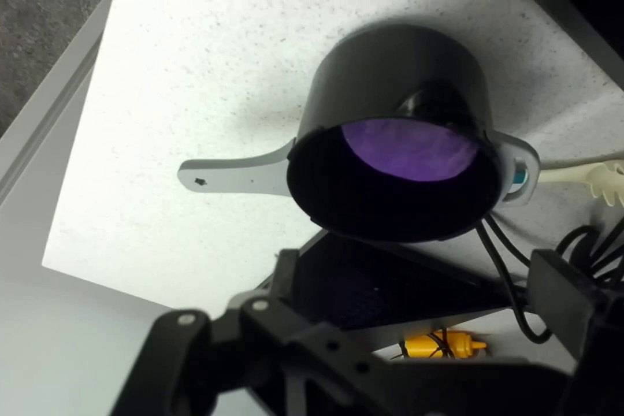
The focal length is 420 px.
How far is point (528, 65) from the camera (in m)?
0.24
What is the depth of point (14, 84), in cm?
151.2
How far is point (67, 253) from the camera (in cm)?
57.4
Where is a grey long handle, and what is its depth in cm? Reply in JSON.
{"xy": [252, 175], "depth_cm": 24.6}
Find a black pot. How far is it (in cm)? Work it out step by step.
Pixel: (401, 171)
Edge pixels: (332, 49), (453, 235)
Span in pixels = √((453 - 332)² + (235 - 49)²) = 222 px
True span ≈ 13.0 cm
Distance = focal length · true span / span in pixels = 420 · 13.0 / 222 = 24.6 cm
